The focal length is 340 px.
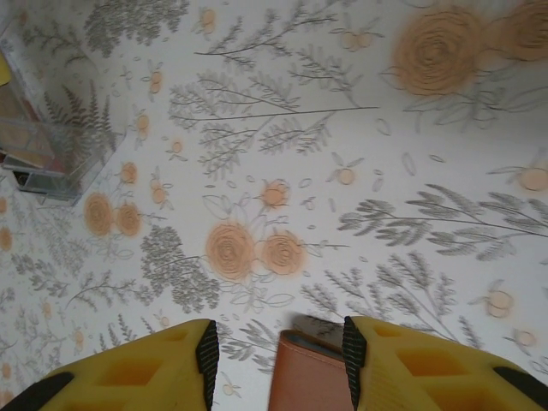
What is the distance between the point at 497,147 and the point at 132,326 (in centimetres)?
29.9

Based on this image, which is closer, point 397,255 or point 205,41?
point 397,255

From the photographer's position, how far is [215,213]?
241mm

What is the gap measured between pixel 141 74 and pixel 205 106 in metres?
0.073

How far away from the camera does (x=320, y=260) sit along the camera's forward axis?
0.206 meters

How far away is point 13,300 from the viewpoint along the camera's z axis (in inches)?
15.20

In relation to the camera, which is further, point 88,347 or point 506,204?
point 88,347

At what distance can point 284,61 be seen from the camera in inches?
8.19

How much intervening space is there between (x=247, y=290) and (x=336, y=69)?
0.503 ft

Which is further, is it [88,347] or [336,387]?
[88,347]

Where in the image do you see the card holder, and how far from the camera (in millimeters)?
[308,380], 196 millimeters

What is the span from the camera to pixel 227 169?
234 millimetres

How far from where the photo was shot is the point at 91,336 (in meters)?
0.321

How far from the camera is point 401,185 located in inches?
7.13

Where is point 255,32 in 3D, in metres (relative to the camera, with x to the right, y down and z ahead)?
(-0.014, -0.113, 0.216)

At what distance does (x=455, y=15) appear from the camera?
0.538 ft

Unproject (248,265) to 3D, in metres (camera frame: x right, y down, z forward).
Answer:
(-0.019, 0.042, 0.230)

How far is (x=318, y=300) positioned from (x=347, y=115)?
0.113 metres
